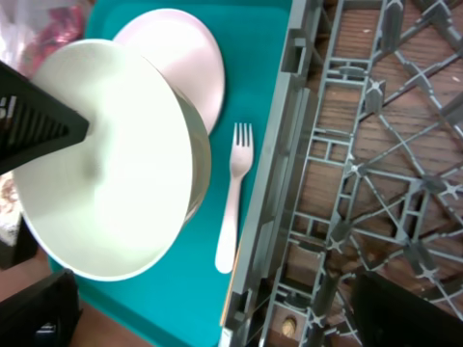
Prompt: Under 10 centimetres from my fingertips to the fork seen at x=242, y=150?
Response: No.

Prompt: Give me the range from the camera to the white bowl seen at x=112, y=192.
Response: Approximately 21.0 centimetres.

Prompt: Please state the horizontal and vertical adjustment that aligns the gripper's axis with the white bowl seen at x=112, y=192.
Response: 7.0 centimetres left, then 2.8 centimetres down.

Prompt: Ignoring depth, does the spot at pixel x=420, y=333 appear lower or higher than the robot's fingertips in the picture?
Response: Lower.

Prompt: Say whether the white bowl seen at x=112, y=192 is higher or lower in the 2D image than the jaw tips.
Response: Higher.

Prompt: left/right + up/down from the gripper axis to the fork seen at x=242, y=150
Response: 2.6 centimetres right, then 4.2 centimetres down.

